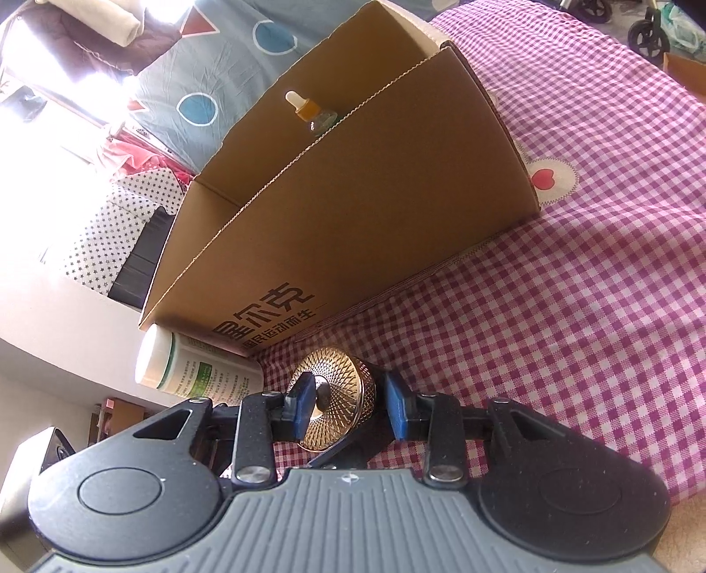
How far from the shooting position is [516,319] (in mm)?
145

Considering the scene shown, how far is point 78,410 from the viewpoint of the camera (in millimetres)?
999

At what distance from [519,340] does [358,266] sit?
0.097 m

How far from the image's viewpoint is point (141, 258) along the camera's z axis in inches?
40.08

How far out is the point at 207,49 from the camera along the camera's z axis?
1034mm

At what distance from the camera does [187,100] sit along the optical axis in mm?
1235

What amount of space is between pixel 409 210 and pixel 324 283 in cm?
7.4

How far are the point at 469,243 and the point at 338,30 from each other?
0.731 ft

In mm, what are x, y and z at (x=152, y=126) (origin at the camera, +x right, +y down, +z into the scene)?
(-1041, -916, 1320)

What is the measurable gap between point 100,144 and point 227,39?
0.983m

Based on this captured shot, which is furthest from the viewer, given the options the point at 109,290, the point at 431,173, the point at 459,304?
the point at 109,290

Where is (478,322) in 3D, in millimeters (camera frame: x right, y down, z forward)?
(65, 11, 159)

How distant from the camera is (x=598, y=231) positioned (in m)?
0.122

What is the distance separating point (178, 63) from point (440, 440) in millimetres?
1699

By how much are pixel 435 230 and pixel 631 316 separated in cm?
10.7

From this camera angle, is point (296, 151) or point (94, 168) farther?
point (94, 168)

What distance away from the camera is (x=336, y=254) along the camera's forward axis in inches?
7.00

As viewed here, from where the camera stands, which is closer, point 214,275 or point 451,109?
point 451,109

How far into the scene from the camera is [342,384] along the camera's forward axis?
0.137 m

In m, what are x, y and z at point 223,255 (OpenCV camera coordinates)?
(-0.070, -0.025, 0.173)

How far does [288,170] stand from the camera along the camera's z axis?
12.8 cm

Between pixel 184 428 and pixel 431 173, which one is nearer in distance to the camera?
pixel 184 428

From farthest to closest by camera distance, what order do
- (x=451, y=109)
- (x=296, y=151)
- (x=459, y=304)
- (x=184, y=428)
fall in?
(x=296, y=151) > (x=459, y=304) > (x=451, y=109) > (x=184, y=428)
